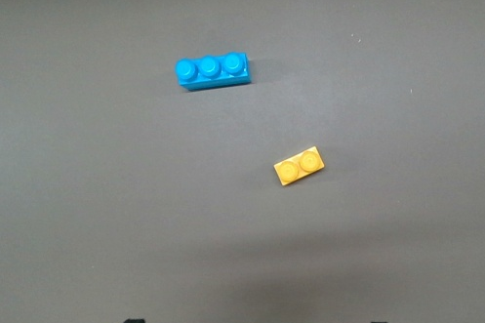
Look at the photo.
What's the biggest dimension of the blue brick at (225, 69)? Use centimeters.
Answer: 9.4 cm.
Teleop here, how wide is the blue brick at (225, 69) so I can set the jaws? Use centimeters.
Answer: Somewhere near 4.4 cm.
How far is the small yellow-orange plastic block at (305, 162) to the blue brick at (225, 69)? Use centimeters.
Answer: That's roughly 16.1 cm.
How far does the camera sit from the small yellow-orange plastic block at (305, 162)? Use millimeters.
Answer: 504 mm, roughly.
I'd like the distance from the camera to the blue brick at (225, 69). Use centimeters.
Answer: 49.6 cm from the camera.
